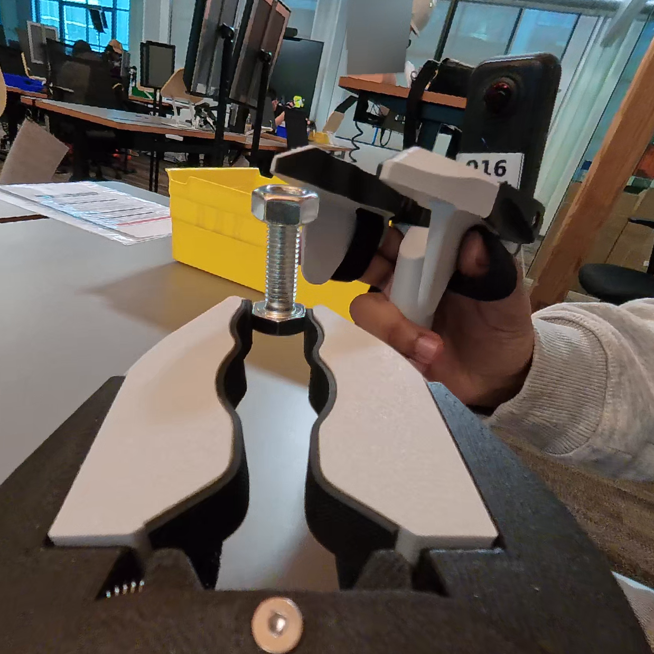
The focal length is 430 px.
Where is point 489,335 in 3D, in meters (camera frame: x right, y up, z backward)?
(0.085, -0.005, -0.238)

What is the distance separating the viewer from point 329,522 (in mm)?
73

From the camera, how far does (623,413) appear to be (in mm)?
267

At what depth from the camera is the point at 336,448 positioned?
0.254ft

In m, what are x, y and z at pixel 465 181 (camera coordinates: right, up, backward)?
(0.047, 0.051, -0.157)

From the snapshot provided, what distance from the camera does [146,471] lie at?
0.070m

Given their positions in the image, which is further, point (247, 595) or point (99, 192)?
point (99, 192)

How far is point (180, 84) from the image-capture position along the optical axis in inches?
96.20

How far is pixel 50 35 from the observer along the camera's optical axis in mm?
3543

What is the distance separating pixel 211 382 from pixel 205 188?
0.395 meters

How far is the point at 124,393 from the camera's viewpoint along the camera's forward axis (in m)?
0.086

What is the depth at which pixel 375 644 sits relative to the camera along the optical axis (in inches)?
1.90

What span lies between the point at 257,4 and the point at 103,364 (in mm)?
1361

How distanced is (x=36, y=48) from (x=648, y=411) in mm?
4908

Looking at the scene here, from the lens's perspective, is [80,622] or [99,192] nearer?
[80,622]

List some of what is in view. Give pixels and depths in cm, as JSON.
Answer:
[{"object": "bolt", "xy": [282, 251], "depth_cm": 12.2}, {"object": "steel nut", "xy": [278, 312], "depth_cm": 13.0}, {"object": "yellow bin", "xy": [211, 223], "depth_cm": 45.5}]

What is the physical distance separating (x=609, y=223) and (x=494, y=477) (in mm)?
4470
